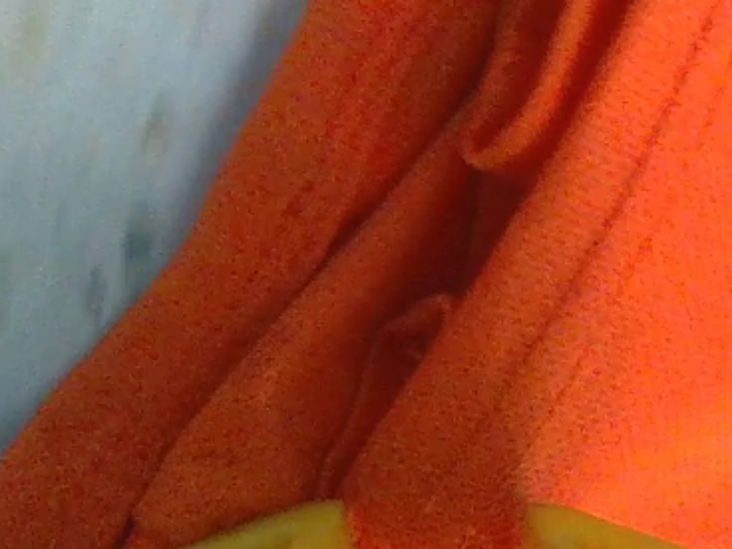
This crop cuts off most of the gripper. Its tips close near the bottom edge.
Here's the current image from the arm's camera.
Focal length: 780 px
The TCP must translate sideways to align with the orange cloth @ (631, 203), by 23 mm right.
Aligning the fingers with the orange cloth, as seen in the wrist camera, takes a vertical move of 37 mm up.
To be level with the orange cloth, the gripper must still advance 17 mm.
